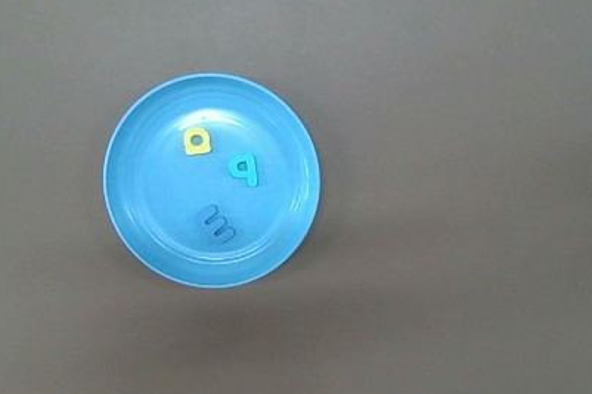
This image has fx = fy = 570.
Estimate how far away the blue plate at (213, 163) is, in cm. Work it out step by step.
True size: about 19.7 cm
Opposite edges: (104, 180), (319, 180)
Apparent size = 319 - 104 = 215 px
Distance from the camera = focal length * true size / apparent size = 570 * 19.7 / 215 = 52.2 cm
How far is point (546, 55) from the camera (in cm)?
52.8
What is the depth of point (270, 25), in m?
0.523
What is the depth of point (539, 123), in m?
0.538
